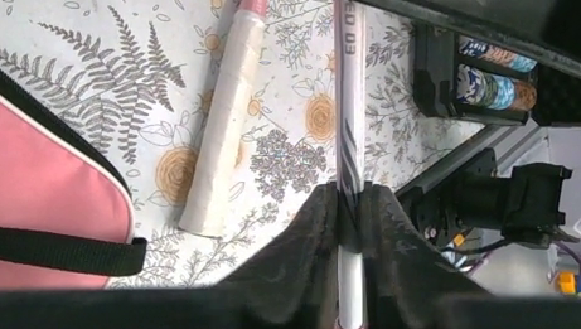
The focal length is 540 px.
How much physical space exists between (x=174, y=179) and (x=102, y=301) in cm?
35.7

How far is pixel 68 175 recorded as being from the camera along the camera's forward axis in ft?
1.04

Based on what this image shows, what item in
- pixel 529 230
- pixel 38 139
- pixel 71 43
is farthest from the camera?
pixel 529 230

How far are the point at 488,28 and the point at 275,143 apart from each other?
0.34 meters

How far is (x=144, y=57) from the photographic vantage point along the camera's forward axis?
36.6 centimetres

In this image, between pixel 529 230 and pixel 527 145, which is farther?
pixel 527 145

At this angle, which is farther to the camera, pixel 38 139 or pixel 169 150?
pixel 169 150

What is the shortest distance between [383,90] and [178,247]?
0.27m

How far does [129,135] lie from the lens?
363 millimetres

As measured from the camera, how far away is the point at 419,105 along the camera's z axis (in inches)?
22.69

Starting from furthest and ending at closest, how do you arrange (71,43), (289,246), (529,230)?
(529,230) → (71,43) → (289,246)

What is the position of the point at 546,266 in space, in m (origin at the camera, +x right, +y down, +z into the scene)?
(0.407, 0.163, 0.826)

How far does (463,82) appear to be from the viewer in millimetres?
548

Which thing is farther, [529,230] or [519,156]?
[519,156]

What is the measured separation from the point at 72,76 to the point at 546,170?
1.515 feet

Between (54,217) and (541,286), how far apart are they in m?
0.74

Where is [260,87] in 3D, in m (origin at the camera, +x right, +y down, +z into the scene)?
(-0.023, -0.061, 0.434)

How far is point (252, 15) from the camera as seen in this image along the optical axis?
0.40 meters

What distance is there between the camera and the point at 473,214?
615mm

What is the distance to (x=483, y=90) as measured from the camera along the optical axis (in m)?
0.56

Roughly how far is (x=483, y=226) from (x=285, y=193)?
280 mm

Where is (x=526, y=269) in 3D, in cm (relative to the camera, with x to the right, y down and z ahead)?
(35.2, 15.7, 78.0)

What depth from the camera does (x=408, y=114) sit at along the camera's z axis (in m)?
0.58
